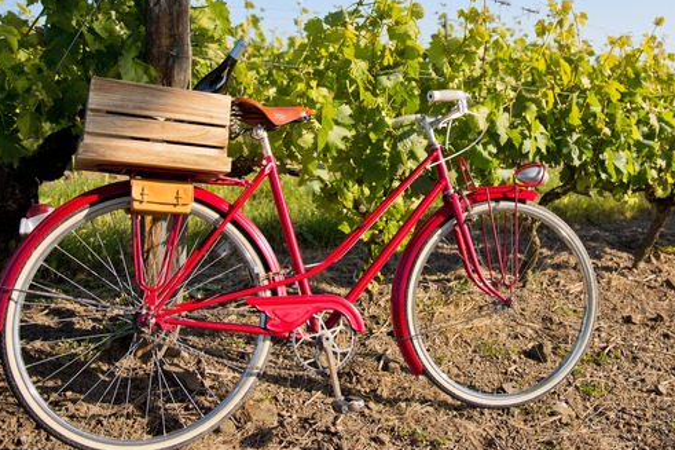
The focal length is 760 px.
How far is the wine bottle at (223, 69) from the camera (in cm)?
250.4
